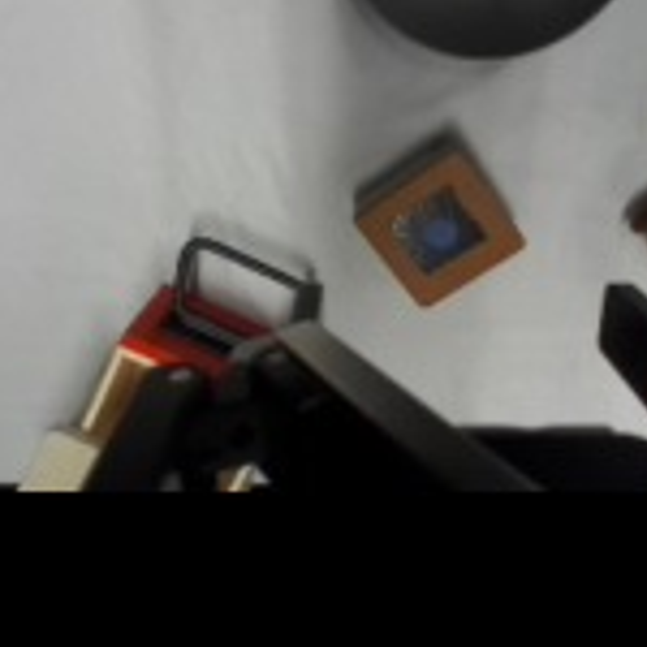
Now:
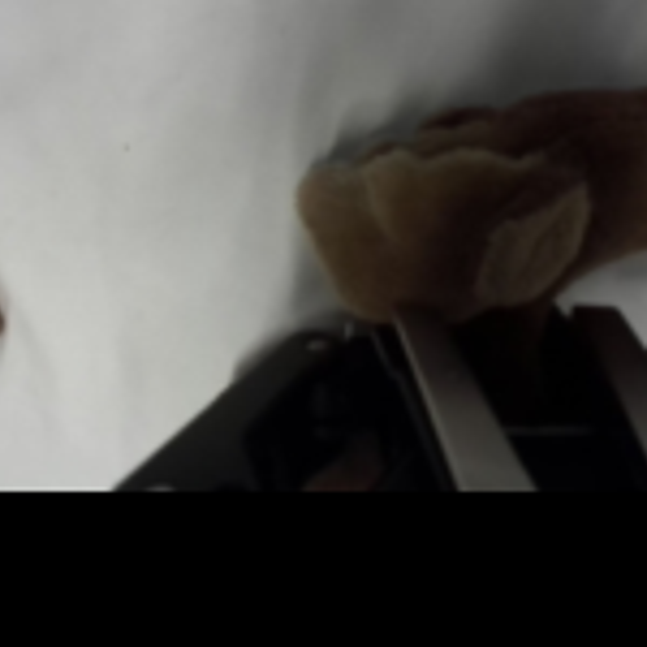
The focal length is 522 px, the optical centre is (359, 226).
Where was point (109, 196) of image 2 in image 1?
[558, 150]
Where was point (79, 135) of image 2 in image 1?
[545, 128]
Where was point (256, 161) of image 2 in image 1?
[619, 117]
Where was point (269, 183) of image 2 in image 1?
[626, 124]
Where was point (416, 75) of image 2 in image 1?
out of view
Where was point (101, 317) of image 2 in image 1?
[557, 203]
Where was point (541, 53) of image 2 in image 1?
out of view
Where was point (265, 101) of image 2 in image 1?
[621, 91]
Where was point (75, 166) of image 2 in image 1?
[543, 141]
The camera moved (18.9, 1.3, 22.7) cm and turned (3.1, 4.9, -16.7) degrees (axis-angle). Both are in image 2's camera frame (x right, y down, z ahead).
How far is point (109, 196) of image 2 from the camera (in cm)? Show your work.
Same point in image 1: (558, 150)
Lens distortion: small
Without the rotation = (558, 150) rotated by (-3.1, -4.9, 16.7) degrees = (517, 232)
Shift in x = 517 - 109 = 408 px
Pixels from centre = 517 - 359 = 158 px
Depth = (focal length * move right - pixels from centre * move ahead) / shift = (522 * 18.9 - 158 * 22.7) / 408 = (9865.8 - 3586.6) / 408 = 6279.2 / 408 = 15.4 cm
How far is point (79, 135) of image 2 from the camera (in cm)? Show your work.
Same point in image 1: (545, 128)
Lens distortion: small
Without the rotation = (545, 128) rotated by (-3.1, -4.9, 16.7) degrees = (511, 208)
Shift in x = 511 - 79 = 432 px
Pixels from centre = 511 - 359 = 152 px
Depth = (focal length * move right - pixels from centre * move ahead) / shift = (522 * 18.9 - 152 * 22.7) / 432 = (9865.8 - 3450.4) / 432 = 6415.4 / 432 = 14.9 cm
